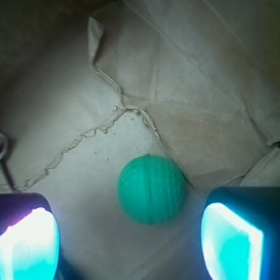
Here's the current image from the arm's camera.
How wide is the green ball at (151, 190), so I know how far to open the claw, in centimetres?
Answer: 4.3 cm
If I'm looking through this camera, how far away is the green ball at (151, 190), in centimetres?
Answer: 12.4 cm
